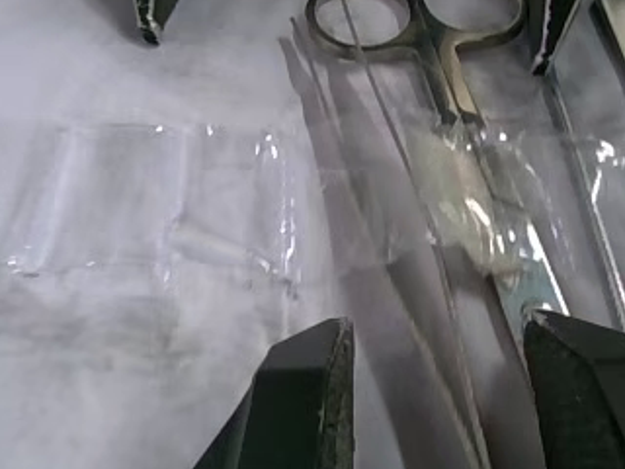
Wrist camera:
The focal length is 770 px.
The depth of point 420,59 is fifteen centimetres.
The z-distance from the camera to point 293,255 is twelve centimetres.
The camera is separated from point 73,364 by eleven centimetres.
